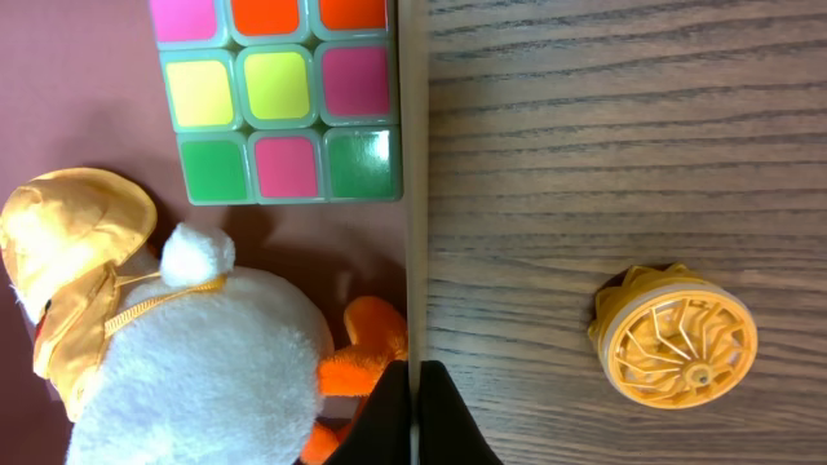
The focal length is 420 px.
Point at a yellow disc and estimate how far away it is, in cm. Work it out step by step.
Pixel: (673, 333)
Edge pixels: (633, 400), (703, 281)
Size in the image = √((703 − 633)² + (400 − 281)²) = 138 px
Real size ≈ 5.0 cm
Depth = focal length × real size / size in the image = 420 × 5.0 / 138 = 15.2 cm
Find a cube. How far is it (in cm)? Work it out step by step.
Pixel: (213, 153)
Edge pixels: (214, 133), (218, 202)
Size in the image = √((218 − 214)² + (202 − 133)²) = 69 px
Real size ≈ 1.9 cm
Depth = focal length × real size / size in the image = 420 × 1.9 / 69 = 11.6 cm
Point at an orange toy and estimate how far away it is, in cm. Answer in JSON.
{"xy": [352, 368], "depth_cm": 14.6}
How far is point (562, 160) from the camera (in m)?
0.153
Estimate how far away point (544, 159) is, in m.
0.153
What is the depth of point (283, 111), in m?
0.109
